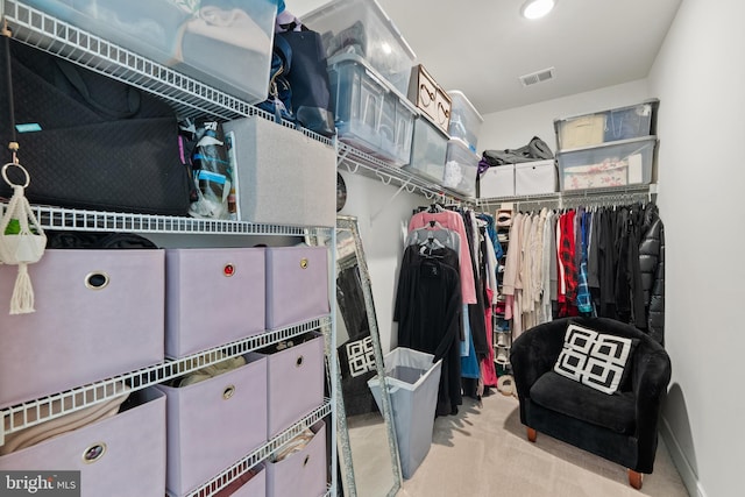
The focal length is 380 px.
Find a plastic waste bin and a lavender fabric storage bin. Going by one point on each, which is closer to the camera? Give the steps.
Plastic waste bin: at (410, 402), depth ≈ 165.6 cm
Lavender fabric storage bin: at (212, 297), depth ≈ 99.2 cm
Depths: 99.2 < 165.6
Closer to the camera: lavender fabric storage bin
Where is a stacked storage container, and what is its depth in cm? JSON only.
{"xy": [608, 147], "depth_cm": 222.7}
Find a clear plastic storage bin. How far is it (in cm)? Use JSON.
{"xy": [370, 111], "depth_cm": 147.4}
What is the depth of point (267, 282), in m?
1.131
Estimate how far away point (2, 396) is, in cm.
73.5
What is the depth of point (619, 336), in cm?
193.4
